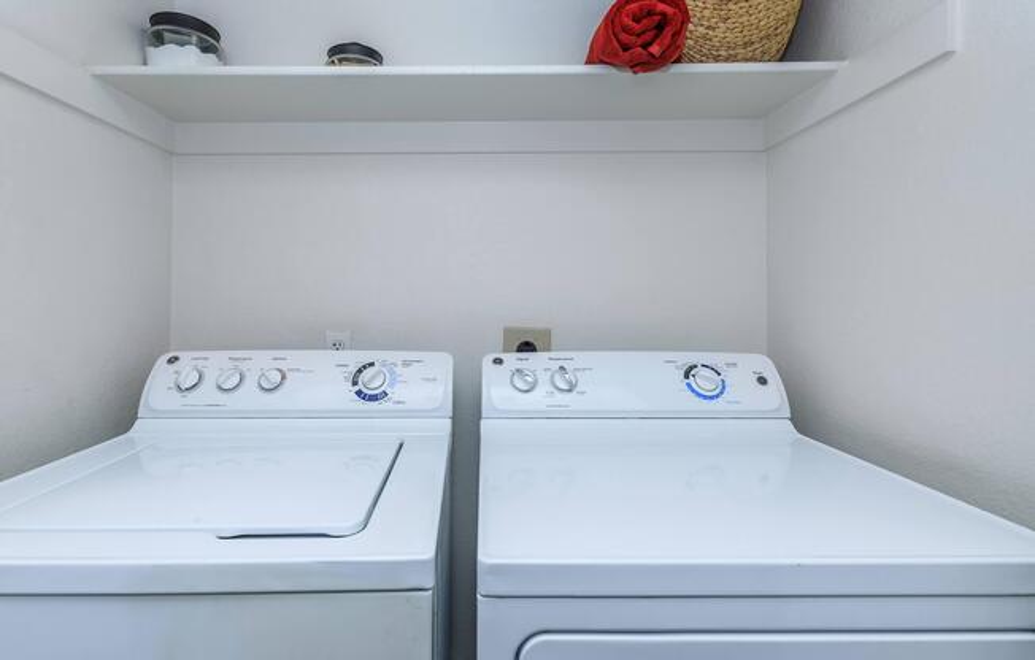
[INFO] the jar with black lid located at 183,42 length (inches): 6.6
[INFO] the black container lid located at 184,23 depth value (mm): 1383
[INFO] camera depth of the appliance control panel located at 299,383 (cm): 133.5
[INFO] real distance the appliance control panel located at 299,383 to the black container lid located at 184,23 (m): 0.814
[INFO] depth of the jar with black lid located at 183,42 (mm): 1399
